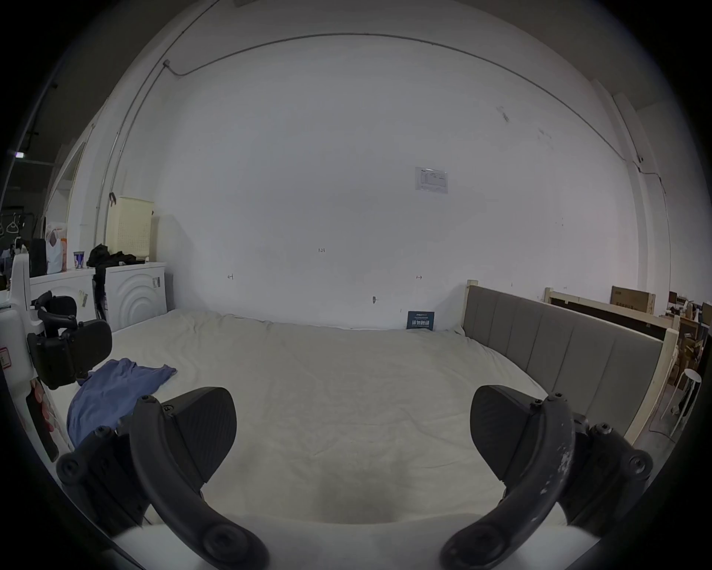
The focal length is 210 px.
(1) Please compute the straight-line distance between the spot at pixel (267, 119) and the spot at pixel (329, 252). Give it in cm. Reply in plain English.
Solution: Close to 114.1 centimetres.
(2) How far from the camera would you say the spot at pixel (329, 252) is, in cm? Reply in plain English.
Solution: 126.7 centimetres or so.
(3) Camera-to-spot at pixel (212, 173) range, in cm? Reply in plain English.
Solution: Depth: 119.9 centimetres.
(4) is the spot at pixel (380, 151) behind the spot at pixel (371, 371) depth-wise
True or false?
Solution: True
